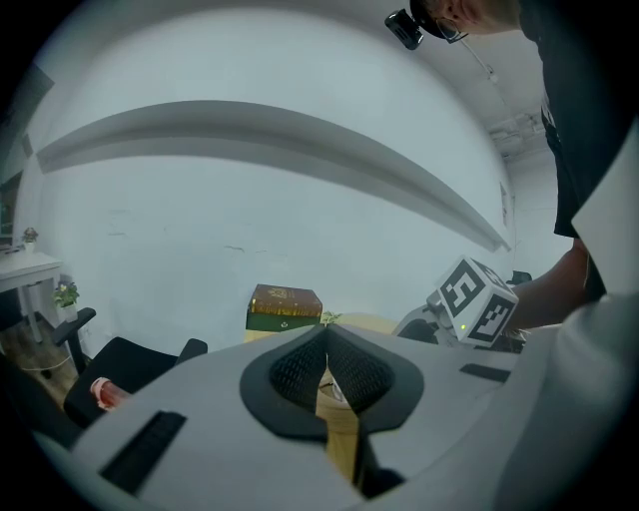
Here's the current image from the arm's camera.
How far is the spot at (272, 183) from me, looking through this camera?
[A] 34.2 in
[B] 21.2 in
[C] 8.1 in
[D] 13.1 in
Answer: B
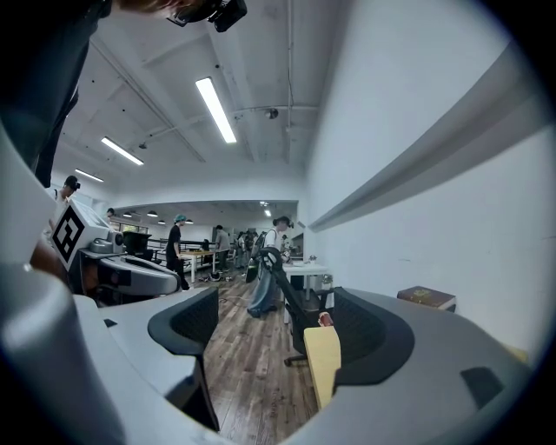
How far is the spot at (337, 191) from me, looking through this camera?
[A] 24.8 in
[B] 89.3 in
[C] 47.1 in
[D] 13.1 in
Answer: C
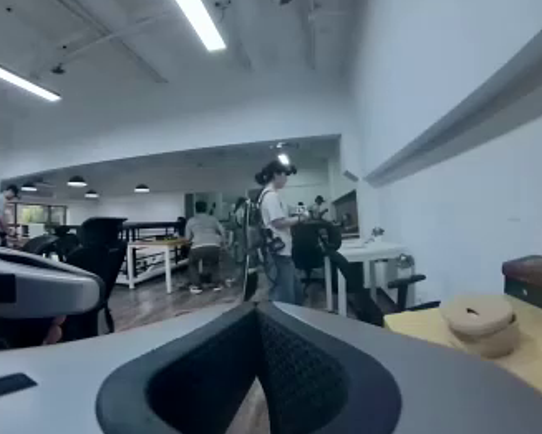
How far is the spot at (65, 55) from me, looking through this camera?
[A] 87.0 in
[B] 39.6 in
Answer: A
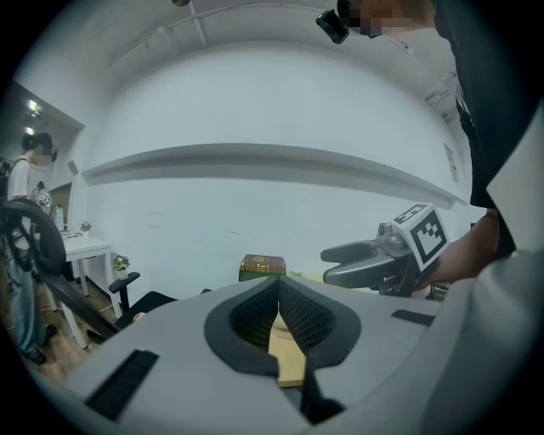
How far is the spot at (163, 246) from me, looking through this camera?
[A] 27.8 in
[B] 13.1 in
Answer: A
